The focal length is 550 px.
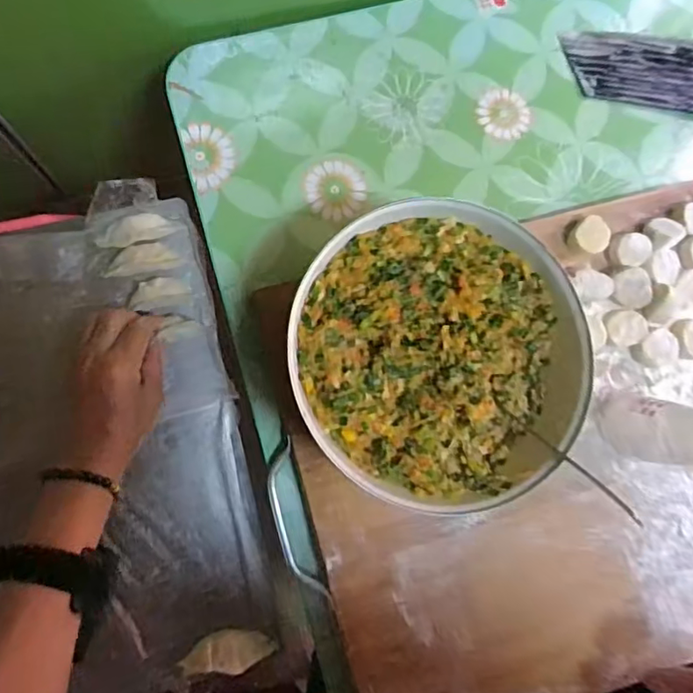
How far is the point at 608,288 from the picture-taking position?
493 mm

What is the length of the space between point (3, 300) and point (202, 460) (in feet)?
0.723

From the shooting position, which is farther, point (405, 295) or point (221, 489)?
point (221, 489)

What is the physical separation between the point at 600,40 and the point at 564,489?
0.414 m

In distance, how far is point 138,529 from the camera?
18.20 inches

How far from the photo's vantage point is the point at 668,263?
0.499 metres

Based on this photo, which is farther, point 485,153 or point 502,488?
point 485,153

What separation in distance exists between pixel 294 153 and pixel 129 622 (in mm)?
410

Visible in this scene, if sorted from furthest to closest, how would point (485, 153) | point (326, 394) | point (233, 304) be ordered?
point (485, 153)
point (233, 304)
point (326, 394)

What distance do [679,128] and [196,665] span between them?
63.2 cm

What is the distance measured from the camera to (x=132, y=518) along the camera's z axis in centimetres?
46.1

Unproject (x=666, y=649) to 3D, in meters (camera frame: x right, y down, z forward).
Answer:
(0.233, 0.222, 0.500)

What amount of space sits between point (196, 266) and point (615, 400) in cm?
36.2

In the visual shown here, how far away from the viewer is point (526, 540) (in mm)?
480

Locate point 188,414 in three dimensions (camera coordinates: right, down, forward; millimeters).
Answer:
(-139, 57, 471)

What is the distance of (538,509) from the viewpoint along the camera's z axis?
19.01 inches

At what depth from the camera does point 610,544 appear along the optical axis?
0.498m

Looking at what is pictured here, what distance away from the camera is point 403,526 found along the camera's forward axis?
0.454 meters

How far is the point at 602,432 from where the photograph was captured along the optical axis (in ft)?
1.637

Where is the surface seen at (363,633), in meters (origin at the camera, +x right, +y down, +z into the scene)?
(0.007, 0.208, 0.449)

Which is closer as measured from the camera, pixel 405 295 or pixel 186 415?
pixel 405 295

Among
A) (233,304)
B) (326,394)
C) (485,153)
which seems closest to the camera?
(326,394)

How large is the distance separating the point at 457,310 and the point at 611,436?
196 mm
